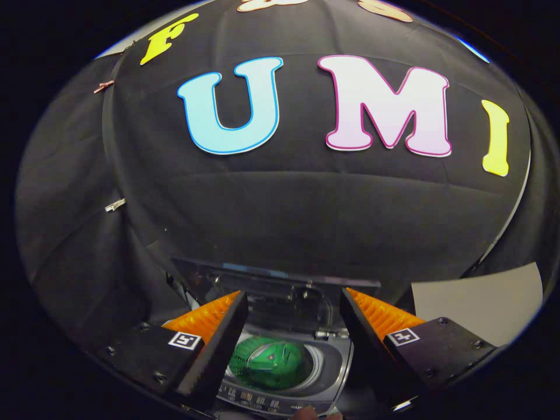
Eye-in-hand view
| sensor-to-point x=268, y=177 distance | 0.515 metres. |
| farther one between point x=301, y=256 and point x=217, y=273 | Point x=301, y=256. |
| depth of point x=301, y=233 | 0.594 metres. |
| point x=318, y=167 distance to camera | 0.472 metres. |
